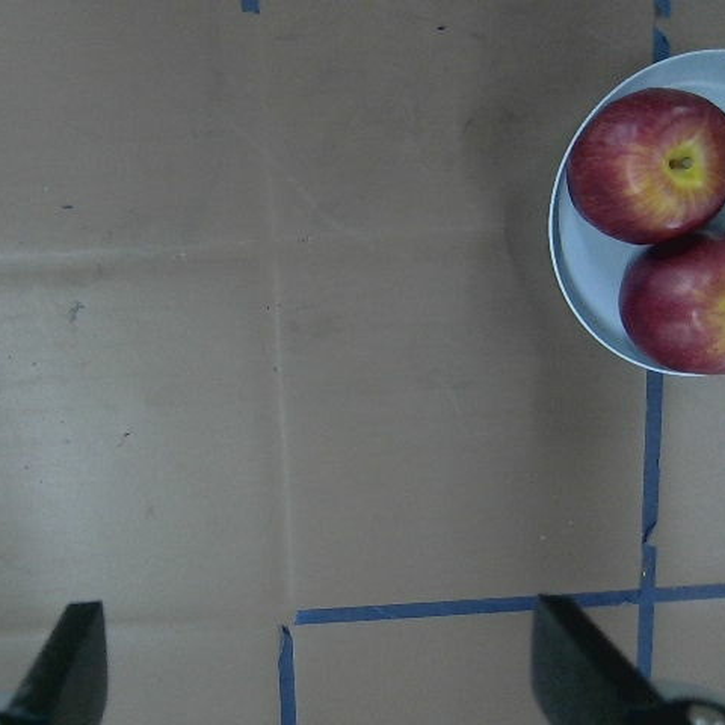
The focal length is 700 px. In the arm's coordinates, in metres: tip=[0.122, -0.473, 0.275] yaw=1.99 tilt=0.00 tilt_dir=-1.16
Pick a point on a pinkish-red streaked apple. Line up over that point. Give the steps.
Pinkish-red streaked apple: pixel (654, 162)
Where the gripper would land: (286, 416)
Error right in the image ≈ 0.180 m
Error up in the image ≈ 0.136 m
Image right, in the arm's axes = (cos(yaw), sin(yaw)) = (cos(1.99), sin(1.99)) = (-0.407, 0.913)
Image up, in the arm's axes = (-sin(yaw), cos(yaw)) = (-0.913, -0.407)
Move = error right × image right + error up × image up = 0.180 × (-0.407, 0.913) + 0.136 × (-0.913, -0.407) = (-0.197, 0.109) m
Goal = tip + move = (0.122, -0.473) + (-0.197, 0.109) = (-0.075, -0.364) m
Length of the move = √((-0.197)² + 0.109²) = 0.225 m
Lined up to begin with (within 0.02 m)? 0.225 ≥ 0.02, so no
